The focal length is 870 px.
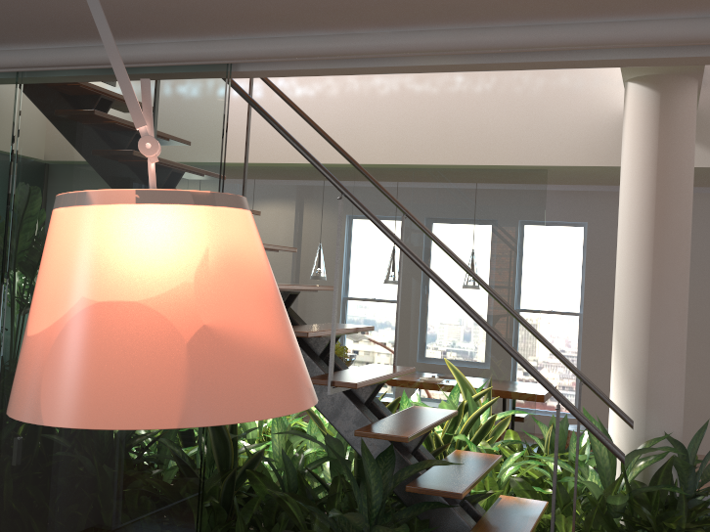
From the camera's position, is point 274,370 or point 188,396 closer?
point 188,396

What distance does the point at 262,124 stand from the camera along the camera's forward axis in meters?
5.56

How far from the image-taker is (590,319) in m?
9.43

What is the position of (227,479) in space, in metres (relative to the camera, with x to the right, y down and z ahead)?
(-0.49, 0.83, 3.37)

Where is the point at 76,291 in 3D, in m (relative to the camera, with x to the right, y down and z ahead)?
(-0.28, 0.03, 0.88)

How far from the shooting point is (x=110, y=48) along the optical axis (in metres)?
1.01

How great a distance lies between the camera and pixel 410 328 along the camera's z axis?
17.5 feet

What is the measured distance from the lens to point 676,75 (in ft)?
13.0

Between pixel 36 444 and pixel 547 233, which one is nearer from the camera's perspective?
pixel 36 444

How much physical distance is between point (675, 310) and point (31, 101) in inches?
114

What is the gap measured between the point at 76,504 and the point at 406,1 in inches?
83.5

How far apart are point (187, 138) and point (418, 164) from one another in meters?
2.36

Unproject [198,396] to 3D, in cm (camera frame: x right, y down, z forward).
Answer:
(-15, 13, 86)

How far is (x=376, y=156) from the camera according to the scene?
5.29m

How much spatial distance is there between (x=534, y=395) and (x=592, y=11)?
303 cm

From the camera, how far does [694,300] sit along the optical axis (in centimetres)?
897

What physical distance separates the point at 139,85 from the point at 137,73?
0.05 meters

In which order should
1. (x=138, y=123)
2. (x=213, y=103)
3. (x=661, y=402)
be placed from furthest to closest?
(x=661, y=402) → (x=213, y=103) → (x=138, y=123)

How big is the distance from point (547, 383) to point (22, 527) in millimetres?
2000

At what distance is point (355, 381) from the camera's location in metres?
3.13

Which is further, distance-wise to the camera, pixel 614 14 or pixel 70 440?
pixel 70 440

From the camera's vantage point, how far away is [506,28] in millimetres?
2606

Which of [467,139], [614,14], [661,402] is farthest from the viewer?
[467,139]
